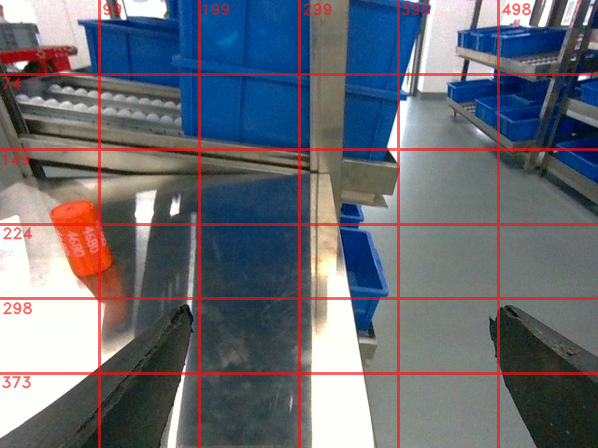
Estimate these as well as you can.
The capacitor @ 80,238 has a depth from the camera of 44 cm.
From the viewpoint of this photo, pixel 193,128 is 82 cm away.
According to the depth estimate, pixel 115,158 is 75 cm from the camera.
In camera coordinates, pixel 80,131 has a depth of 76 cm.
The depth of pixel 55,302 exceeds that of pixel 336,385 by 9 cm.
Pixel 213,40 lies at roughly 73 cm from the camera.
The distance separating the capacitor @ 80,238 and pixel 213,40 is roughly 49 cm.
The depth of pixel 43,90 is 105 cm.
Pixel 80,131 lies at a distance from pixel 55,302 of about 49 cm.
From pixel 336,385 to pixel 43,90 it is 119 cm.
